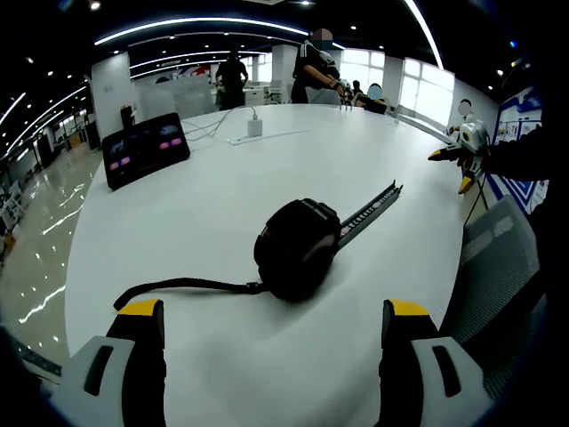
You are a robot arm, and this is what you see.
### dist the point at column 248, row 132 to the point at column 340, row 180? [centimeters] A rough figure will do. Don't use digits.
Thirty-three centimetres

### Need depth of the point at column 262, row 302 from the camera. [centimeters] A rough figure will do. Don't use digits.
Eighteen centimetres

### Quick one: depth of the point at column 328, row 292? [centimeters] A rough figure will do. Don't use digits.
Nineteen centimetres

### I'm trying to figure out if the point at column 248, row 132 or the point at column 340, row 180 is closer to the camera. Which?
The point at column 340, row 180

